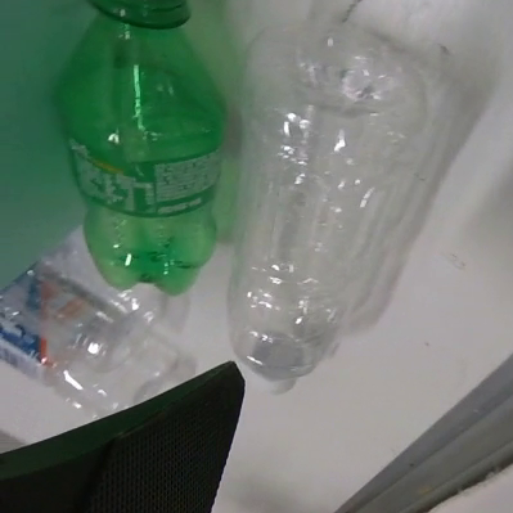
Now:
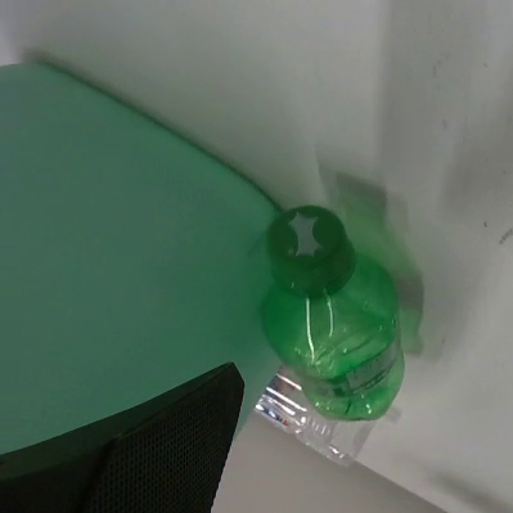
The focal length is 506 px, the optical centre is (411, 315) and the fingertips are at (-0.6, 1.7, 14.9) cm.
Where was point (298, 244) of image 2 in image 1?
out of view
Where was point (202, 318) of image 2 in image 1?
out of view
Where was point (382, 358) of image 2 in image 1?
[200, 165]
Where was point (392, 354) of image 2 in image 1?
[210, 176]
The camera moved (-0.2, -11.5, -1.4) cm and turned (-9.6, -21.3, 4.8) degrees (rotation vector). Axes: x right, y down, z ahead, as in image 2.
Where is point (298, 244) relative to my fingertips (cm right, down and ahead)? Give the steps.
Match in image 1: out of view, so can't triangulate
Estimated depth ≈ 17.7 cm
Right of the camera = (x − centre x) × depth ÷ focal length = (298 − 411) × 17.7 ÷ 506 = -4.0 cm
Down from the camera = (y − centre y) × depth ÷ focal length = (244 − 315) × 17.7 ÷ 506 = -2.5 cm
From the fingertips = (right, down, depth) − fingertips = (-4.0, -2.5, 17.7) − (-0.6, 1.7, 14.9) = (-3.4, -4.2, 2.8) cm
Between the fingers? no
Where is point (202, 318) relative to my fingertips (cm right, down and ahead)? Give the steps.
Match in image 1: out of view, so can't triangulate
Estimated depth ≈ 21.8 cm
Right of the camera = (x − centre x) × depth ÷ focal length = (202 − 411) × 21.8 ÷ 506 = -9.0 cm
Down from the camera = (y − centre y) × depth ÷ focal length = (318 − 315) × 21.8 ÷ 506 = 0.1 cm
From the fingertips = (right, down, depth) − fingertips = (-9.0, 0.1, 21.8) − (-0.6, 1.7, 14.9) = (-8.4, -1.6, 6.9) cm
Between the fingers? no
